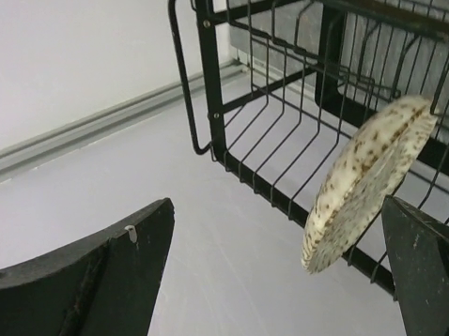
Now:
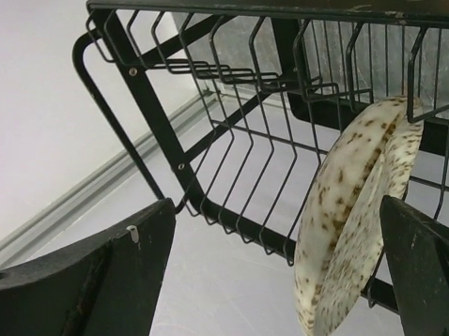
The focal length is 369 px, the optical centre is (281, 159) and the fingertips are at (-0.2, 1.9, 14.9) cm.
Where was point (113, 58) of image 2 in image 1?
[196, 8]
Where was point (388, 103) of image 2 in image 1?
[421, 96]
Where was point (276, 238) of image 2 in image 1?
[282, 198]
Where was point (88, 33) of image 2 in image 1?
out of view
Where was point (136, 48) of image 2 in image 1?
[215, 5]
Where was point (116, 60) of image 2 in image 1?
[197, 10]
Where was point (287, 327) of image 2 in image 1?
[265, 275]
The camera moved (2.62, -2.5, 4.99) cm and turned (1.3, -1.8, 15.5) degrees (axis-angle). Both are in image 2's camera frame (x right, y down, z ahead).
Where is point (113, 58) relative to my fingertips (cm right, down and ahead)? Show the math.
In image 1: (196, 8)
Lens distortion: small
Without the rotation = (196, 8) rotated by (-1.3, 1.8, -15.5) degrees = (173, 45)
Disparity in x = 173 - 113 = 60 px
Pixels from centre = 173 - 281 = -108 px
Depth = (focal length · move right - pixels from centre · move ahead) / disparity = (369 · 2.62 - (-108) · 4.99) / 60 = (966.78 - (-538.92)) / 60 = 1505.7 / 60 = 25.1 cm
Right of the camera = (x - centre x) · depth / focal length = (113 - 281) · 25.1 / 369 = -11.4 cm
Down from the camera = (y - centre y) · depth / focal length = (58 - 159) · 25.1 / 369 = -6.9 cm
From the fingertips = (right, down, depth) - fingertips = (-11.4, -6.9, 25.1) - (-0.2, 1.9, 14.9) = (-11.2, -8.8, 10.2) cm
Would the fingertips close on that exact spot? no
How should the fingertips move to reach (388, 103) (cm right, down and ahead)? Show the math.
In image 1: (421, 96)
Lens distortion: small
Without the rotation = (421, 96) rotated by (-1.3, 1.8, -15.5) degrees = (413, 67)
Disparity in y = 67 - 103 = -36 px
Pixels from centre = 67 - 159 = -92 px
Depth = (focal length · move down - pixels from centre · move ahead) / disparity = (369 · (-2.5) - (-92) · 4.99) / (-36) = (-922.5 - (-459.08)) / (-36) = -463.42 / (-36) = 12.9 cm
Right of the camera = (x - centre x) · depth / focal length = (388 - 281) · 12.9 / 369 = 3.7 cm
Down from the camera = (y - centre y) · depth / focal length = (103 - 159) · 12.9 / 369 = -2.0 cm
From the fingertips = (right, down, depth) - fingertips = (3.7, -2.0, 12.9) - (-0.2, 1.9, 14.9) = (3.9, -3.9, -2.0) cm
Would the fingertips close on that exact spot? no
